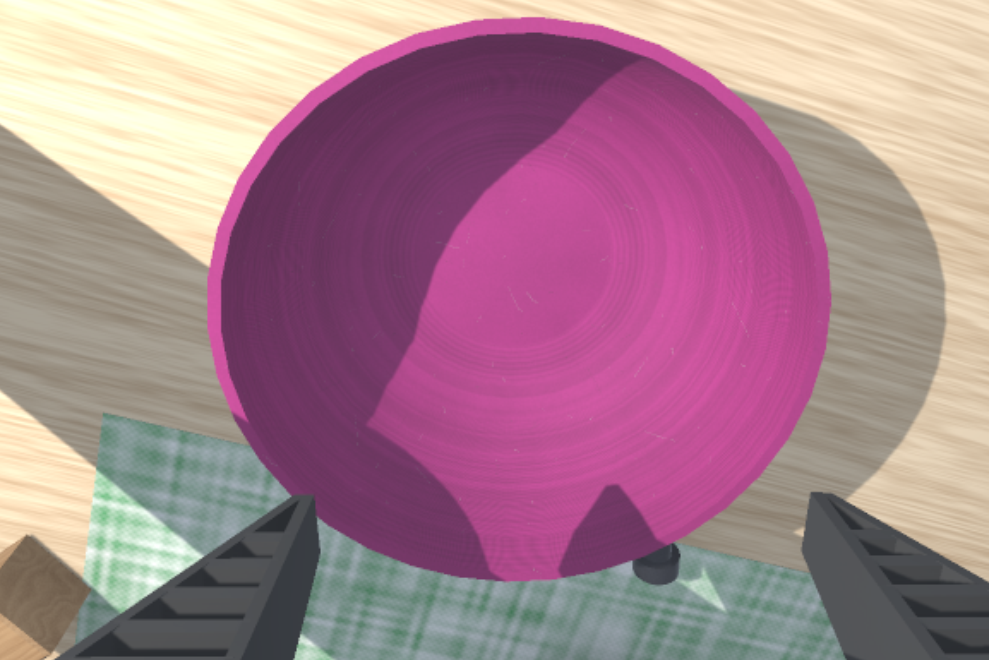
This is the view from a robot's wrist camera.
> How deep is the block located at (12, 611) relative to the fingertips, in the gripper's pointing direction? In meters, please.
0.076
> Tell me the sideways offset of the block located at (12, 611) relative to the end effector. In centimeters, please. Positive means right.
-16.3
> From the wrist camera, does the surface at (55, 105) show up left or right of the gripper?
left
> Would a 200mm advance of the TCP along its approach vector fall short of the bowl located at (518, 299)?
Nope
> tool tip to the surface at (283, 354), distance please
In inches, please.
3.8
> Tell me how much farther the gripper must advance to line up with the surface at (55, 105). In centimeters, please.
10.1
